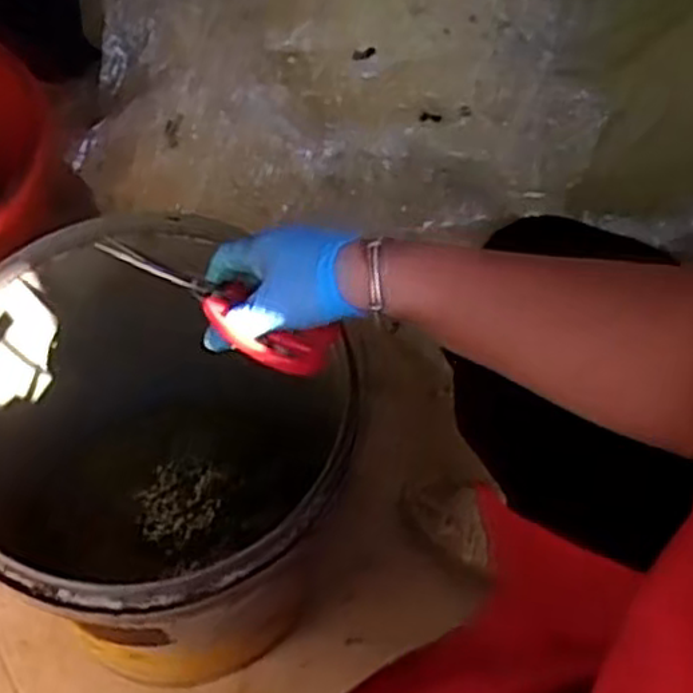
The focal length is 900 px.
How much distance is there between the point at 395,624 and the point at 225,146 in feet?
1.68

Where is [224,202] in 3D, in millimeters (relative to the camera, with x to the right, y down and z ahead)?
(-118, -139, 859)

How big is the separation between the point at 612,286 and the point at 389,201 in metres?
0.48

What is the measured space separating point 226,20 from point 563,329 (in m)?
0.61

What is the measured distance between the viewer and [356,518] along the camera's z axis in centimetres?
99.4

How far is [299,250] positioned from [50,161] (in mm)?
550

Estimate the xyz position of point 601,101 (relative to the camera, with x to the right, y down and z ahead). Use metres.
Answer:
(0.270, -0.262, 0.967)

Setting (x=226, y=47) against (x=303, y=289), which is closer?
(x=303, y=289)

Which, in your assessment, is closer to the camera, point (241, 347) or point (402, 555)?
point (241, 347)

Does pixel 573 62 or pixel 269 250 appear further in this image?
pixel 573 62

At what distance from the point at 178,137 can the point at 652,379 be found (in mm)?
579

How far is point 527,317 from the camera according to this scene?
19.04 inches

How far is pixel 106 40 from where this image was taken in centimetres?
101.4

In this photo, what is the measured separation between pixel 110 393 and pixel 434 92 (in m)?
0.42

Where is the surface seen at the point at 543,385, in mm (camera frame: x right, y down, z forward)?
(105, 21, 493)

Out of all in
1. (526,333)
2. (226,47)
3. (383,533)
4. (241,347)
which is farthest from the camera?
(383,533)

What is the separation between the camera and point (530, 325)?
1.586 ft

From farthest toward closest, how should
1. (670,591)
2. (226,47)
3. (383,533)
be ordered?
(383,533) > (226,47) > (670,591)

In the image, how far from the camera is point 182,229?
0.74 metres

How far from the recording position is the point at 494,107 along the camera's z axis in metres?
0.91

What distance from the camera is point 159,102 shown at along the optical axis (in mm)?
878

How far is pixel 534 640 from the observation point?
1.939ft

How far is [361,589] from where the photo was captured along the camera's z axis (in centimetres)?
93.4
